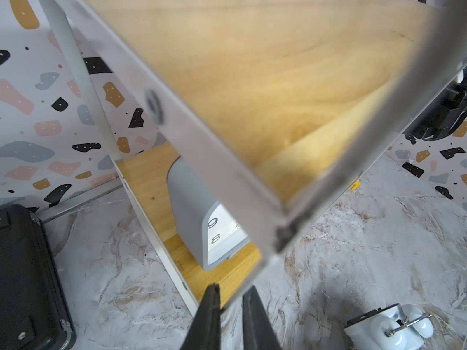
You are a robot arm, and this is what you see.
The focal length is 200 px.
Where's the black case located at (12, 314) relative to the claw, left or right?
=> To reach the black case located at (12, 314), the hand has to go left.
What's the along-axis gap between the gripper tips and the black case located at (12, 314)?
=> Along the tool axis, the black case located at (12, 314) sits beyond the tool tip by 7.0 cm.
